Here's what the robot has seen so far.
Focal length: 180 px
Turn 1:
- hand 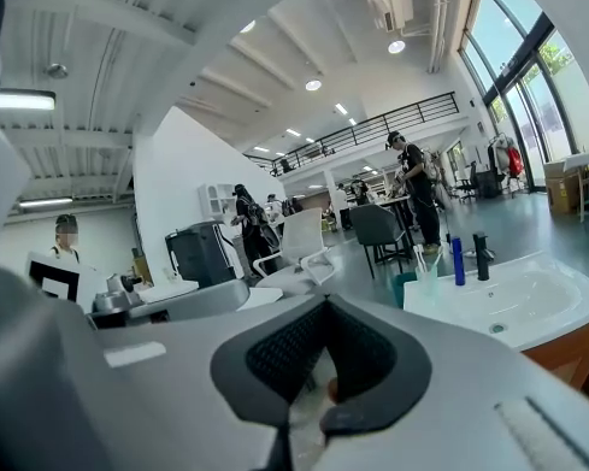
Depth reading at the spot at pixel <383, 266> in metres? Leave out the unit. 1.9
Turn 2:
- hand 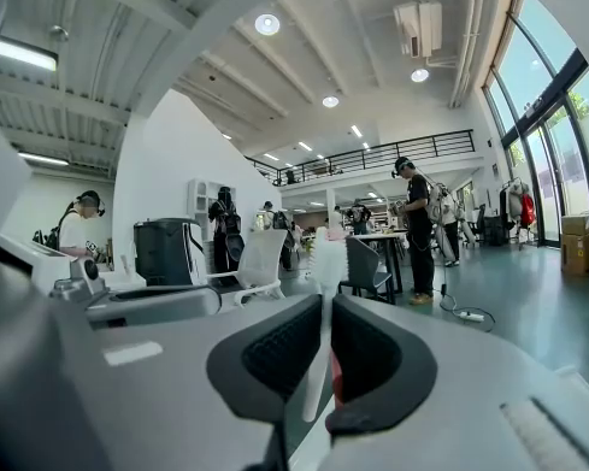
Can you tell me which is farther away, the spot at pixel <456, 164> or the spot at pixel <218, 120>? spot at pixel <218, 120>
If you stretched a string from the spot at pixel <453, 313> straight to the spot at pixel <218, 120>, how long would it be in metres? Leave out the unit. 8.8
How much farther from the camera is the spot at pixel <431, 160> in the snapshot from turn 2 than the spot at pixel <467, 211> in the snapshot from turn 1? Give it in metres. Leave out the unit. 1.2
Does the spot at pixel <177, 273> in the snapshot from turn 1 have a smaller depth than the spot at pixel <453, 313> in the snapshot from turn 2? No.
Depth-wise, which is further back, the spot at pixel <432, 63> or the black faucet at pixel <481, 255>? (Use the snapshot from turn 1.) spot at pixel <432, 63>
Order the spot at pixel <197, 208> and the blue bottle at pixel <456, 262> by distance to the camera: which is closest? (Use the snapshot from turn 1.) blue bottle at pixel <456, 262>
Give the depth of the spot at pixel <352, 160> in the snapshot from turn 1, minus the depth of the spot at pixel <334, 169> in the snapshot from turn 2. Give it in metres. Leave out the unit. -0.8
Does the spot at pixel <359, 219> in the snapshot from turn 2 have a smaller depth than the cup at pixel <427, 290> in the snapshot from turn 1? No.
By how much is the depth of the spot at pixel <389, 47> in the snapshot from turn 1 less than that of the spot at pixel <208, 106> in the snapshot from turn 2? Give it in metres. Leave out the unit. 2.9
